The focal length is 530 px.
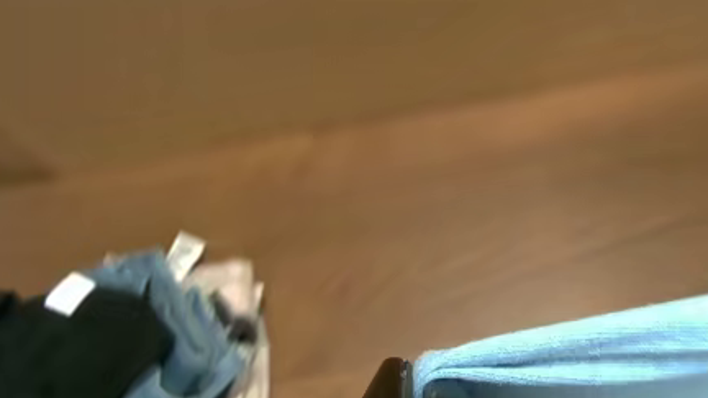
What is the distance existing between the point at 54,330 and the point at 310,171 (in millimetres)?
365

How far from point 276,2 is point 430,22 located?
0.191 m

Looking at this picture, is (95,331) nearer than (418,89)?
Yes

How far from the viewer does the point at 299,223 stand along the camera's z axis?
72.7 centimetres

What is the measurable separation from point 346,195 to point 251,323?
0.718 ft

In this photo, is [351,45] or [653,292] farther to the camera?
[351,45]

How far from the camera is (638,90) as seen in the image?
2.416 feet

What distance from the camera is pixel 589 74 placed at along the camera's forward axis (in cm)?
76.6

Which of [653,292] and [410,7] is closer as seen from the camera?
[653,292]

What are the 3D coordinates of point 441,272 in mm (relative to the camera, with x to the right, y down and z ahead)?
(108, 90, 644)

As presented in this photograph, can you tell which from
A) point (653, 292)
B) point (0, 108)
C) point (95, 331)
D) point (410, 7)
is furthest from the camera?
point (0, 108)

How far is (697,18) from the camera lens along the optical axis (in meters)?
0.693

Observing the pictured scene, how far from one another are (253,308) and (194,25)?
0.341m

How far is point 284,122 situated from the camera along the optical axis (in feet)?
2.640

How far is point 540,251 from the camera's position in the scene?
0.632 m

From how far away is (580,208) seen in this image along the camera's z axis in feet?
2.137

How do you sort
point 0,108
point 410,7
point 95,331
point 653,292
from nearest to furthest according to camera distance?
point 95,331 < point 653,292 < point 410,7 < point 0,108

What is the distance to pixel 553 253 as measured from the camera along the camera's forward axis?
627mm

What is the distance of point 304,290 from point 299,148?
23.0 cm

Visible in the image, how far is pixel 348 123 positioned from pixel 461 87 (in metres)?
0.177

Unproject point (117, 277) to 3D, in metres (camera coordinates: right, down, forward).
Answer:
(-0.247, 0.083, 0.597)

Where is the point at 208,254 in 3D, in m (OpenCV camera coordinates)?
(-0.187, 0.073, 0.726)

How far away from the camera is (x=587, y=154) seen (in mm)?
695
